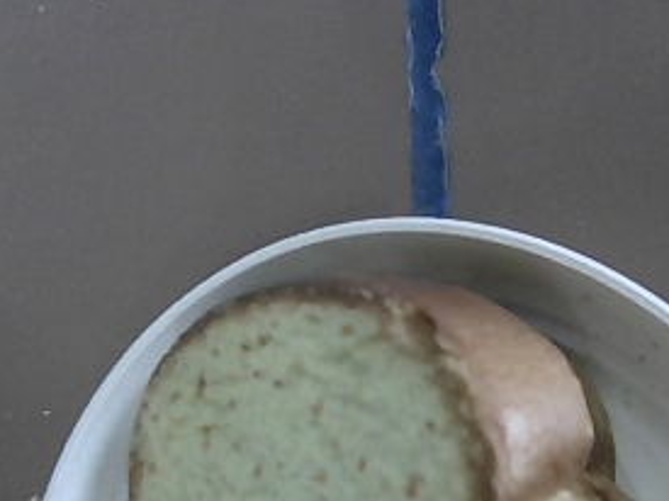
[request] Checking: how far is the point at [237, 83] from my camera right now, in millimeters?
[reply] 301 millimeters.
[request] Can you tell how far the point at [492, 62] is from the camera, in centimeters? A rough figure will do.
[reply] 26 centimeters.
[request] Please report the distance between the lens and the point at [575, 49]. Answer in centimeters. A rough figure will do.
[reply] 25 centimeters.
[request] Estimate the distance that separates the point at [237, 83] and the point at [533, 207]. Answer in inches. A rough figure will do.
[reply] 4 inches.
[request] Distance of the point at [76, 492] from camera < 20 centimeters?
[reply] No.
